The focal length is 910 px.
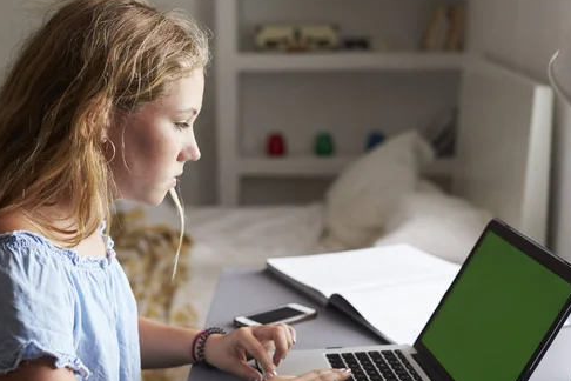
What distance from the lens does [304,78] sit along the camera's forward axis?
12.0 ft

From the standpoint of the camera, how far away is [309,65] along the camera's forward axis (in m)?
3.42

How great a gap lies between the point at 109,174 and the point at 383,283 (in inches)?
21.6

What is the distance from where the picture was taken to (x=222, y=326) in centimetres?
132

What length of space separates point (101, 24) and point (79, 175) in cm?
18

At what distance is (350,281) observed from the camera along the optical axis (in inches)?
57.6

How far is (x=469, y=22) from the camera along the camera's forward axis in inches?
134

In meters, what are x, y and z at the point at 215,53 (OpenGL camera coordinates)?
(-0.27, 0.52, -3.49)

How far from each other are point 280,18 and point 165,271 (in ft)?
4.94

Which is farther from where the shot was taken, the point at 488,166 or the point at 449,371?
the point at 488,166

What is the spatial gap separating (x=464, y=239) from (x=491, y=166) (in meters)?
0.45

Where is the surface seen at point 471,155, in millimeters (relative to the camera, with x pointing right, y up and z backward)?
(611, 114, -3004)

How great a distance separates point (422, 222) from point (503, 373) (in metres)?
1.39

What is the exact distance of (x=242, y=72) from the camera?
3.60 m

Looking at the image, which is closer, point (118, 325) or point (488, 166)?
point (118, 325)

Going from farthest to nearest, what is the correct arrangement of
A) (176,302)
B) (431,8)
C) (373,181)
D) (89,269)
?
(431,8) → (373,181) → (176,302) → (89,269)

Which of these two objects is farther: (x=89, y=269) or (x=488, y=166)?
(x=488, y=166)

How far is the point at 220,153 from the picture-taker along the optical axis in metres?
3.50

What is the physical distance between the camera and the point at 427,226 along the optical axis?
7.63 ft

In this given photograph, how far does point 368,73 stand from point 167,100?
8.59 ft

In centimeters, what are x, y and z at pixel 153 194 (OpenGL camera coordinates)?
(-16, 0, -110)

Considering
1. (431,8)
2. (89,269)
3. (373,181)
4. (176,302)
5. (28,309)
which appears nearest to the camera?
(28,309)

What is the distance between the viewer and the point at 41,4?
1190mm
